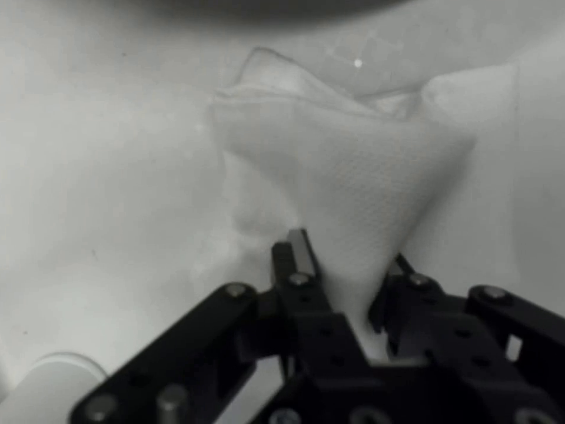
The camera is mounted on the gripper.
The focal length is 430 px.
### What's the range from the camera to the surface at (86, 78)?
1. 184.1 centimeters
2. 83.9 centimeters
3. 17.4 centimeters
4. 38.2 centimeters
3

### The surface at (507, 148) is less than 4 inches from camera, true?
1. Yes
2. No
2

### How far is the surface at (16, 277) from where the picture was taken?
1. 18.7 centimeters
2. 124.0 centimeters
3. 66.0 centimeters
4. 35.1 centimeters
1

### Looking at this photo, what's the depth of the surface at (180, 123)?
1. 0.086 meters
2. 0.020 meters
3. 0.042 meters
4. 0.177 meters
4

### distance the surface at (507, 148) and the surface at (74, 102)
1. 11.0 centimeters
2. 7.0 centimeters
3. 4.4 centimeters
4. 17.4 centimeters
4

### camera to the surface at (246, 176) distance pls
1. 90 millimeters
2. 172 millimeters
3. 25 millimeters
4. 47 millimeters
2

